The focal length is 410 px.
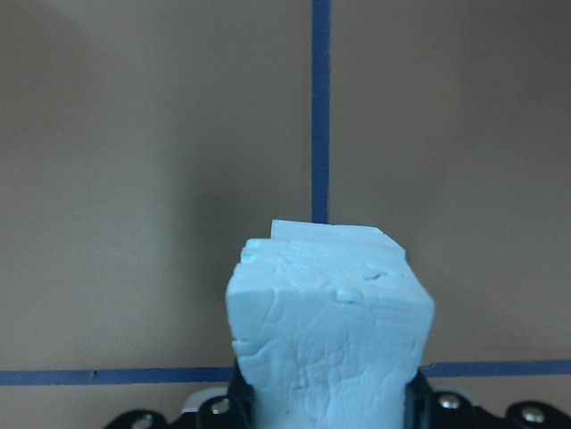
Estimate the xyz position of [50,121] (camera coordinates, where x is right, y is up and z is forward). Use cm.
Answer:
(-13.3, 5.3, 23.2)

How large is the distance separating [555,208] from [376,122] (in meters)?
0.116

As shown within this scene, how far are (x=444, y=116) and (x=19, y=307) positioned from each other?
0.274 meters

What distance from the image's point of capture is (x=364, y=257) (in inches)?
5.99

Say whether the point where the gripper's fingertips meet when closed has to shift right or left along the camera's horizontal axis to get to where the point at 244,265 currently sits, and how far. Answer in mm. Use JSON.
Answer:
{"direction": "left", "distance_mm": 27}

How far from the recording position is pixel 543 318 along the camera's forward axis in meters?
0.250

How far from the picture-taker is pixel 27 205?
239 millimetres

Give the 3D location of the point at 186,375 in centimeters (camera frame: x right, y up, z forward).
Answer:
(-6.3, -9.9, 25.6)

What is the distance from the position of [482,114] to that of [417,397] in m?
0.173

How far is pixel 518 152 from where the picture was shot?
0.768ft

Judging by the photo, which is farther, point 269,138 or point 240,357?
point 269,138

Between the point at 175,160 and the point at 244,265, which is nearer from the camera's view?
the point at 244,265

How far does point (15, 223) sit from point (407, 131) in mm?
232

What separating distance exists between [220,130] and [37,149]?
0.105 meters

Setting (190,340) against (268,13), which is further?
(190,340)

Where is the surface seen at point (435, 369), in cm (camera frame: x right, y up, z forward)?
(9.1, -9.4, 25.5)

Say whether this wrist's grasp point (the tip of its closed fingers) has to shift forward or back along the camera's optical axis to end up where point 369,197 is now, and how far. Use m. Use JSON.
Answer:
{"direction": "forward", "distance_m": 0.078}

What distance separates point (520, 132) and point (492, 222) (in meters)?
0.053

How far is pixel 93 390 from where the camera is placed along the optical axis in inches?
10.15

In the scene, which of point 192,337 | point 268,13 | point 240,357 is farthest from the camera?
point 192,337

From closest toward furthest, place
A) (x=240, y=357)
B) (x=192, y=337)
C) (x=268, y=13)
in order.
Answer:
(x=240, y=357) < (x=268, y=13) < (x=192, y=337)

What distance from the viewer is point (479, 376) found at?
0.256 m

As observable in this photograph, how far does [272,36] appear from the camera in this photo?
224mm

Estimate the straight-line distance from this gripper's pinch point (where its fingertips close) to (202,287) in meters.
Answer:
0.108

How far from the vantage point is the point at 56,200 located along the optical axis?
239mm

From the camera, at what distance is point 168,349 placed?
253 millimetres

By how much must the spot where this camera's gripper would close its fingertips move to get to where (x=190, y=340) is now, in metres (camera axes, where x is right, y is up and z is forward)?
(-0.072, -0.019, 0.092)
